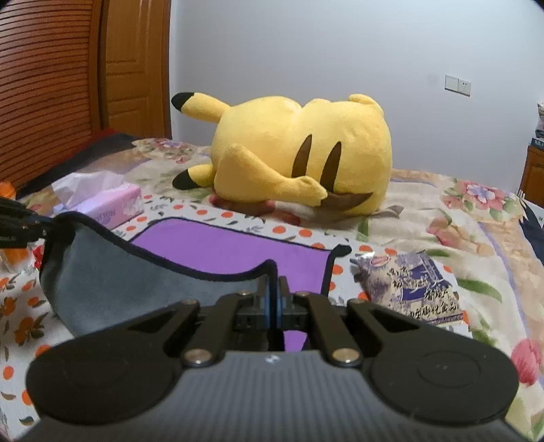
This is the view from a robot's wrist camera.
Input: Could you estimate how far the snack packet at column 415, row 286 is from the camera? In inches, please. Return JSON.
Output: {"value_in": 9.6}
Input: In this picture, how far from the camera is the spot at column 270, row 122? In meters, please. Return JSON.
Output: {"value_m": 0.466}
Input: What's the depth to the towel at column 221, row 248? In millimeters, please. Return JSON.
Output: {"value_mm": 347}
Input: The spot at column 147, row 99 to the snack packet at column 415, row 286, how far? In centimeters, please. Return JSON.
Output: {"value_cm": 191.7}
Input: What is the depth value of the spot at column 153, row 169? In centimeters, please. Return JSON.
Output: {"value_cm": 70.6}
